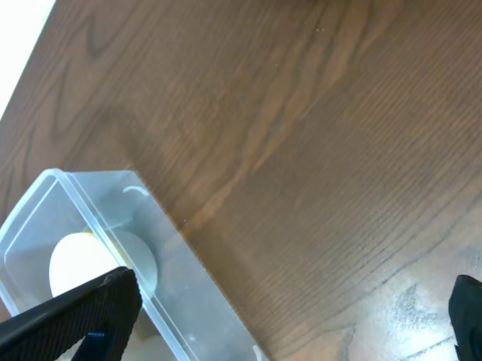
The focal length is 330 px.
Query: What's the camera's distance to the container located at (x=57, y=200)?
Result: Approximately 348 mm.
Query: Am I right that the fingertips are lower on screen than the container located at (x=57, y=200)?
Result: Yes.
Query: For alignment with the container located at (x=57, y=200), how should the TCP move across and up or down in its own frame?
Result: Left by 252 mm and down by 94 mm.
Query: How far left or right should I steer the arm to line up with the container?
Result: Left by 252 mm.
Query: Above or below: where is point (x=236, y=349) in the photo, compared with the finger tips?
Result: Below.
